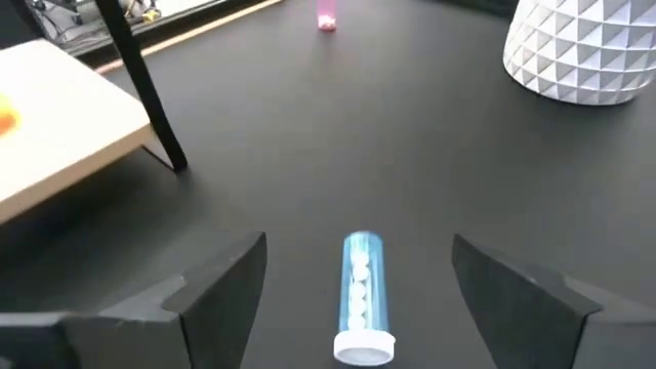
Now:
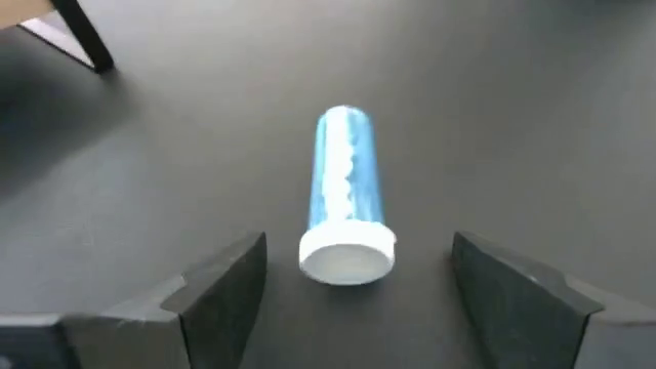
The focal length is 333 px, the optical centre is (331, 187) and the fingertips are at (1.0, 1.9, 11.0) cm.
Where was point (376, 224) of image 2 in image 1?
[384, 332]
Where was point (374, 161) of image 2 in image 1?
[383, 279]
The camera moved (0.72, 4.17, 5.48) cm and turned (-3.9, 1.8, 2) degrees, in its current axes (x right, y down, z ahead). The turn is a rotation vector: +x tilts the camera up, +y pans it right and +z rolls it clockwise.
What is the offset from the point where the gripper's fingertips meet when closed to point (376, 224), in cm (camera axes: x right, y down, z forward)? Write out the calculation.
Match in image 1: (384, 332)
Lens distortion: small
With the camera's turn undone = (384, 332) rotated by (3.9, -1.8, -2) degrees = (377, 304)
Disparity in y = 304 - 224 = 80 px
Pixels from centre = 304 - 187 = 117 px
Depth = (focal length * move down - pixels from centre * move ahead) / disparity = (333 * 4.17 - 117 * 5.48) / 80 = (1388.61 - 641.16) / 80 = 747.45 / 80 = 9.3 cm
Right of the camera = (x - centre x) * depth / focal length = (376 - 331) * 9.3 / 333 = 1.3 cm
Down from the camera = (y - centre y) * depth / focal length = (224 - 187) * 9.3 / 333 = 1.0 cm
Offset = (right, down, depth) - fingertips = (1.3, 1.0, 9.3) - (1.0, 1.9, 11.0) = (0.3, -0.9, -1.7) cm
Between the fingers? maybe
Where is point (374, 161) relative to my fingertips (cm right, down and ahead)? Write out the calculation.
Match in image 1: (383, 279)
Lens distortion: small
With the camera's turn undone = (383, 279) rotated by (3.9, -1.8, -2) degrees = (374, 253)
Disparity in y = 253 - 161 = 92 px
Pixels from centre = 253 - 187 = 66 px
Depth = (focal length * move down - pixels from centre * move ahead) / disparity = (333 * 4.17 - 66 * 5.48) / 92 = (1388.61 - 361.68) / 92 = 1026.93 / 92 = 11.2 cm
Right of the camera = (x - centre x) * depth / focal length = (374 - 331) * 11.2 / 333 = 1.4 cm
Down from the camera = (y - centre y) * depth / focal length = (161 - 187) * 11.2 / 333 = -0.9 cm
Offset = (right, down, depth) - fingertips = (1.4, -0.9, 11.2) - (1.0, 1.9, 11.0) = (0.4, -2.8, 0.2) cm
Between the fingers? no
